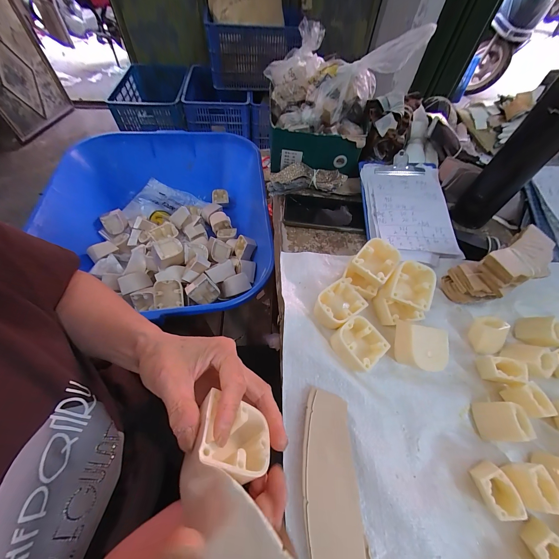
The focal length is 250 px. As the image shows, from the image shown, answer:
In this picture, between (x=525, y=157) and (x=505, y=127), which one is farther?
(x=505, y=127)

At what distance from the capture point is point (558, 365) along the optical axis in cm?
31.0

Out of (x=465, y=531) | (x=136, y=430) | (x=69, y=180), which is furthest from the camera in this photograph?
(x=69, y=180)

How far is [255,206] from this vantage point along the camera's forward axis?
0.746 m

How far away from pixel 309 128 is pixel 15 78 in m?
2.220

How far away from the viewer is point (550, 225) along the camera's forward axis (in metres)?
0.457

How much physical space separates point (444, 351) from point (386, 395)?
0.084 meters

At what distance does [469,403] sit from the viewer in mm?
299

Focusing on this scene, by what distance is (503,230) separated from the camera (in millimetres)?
484

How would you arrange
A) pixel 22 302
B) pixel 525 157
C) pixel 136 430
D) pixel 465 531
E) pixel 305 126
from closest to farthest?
1. pixel 22 302
2. pixel 465 531
3. pixel 136 430
4. pixel 525 157
5. pixel 305 126

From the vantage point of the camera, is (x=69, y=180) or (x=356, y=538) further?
(x=69, y=180)

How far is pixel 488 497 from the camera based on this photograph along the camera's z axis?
0.757 feet

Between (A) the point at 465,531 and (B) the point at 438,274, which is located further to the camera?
(B) the point at 438,274

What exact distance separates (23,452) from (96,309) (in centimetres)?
12.6

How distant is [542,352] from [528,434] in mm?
109

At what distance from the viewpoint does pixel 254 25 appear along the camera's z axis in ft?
5.012

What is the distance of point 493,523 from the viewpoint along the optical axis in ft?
0.792

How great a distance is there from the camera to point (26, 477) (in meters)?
0.174

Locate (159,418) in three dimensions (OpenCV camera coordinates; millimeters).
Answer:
(-163, 188, 340)

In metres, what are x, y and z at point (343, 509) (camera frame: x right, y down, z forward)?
(0.058, 0.206, 0.224)

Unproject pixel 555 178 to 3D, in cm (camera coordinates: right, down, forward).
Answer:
(52.4, -19.2, 47.5)

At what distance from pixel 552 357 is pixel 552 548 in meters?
0.194

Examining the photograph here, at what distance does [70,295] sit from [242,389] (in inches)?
8.67
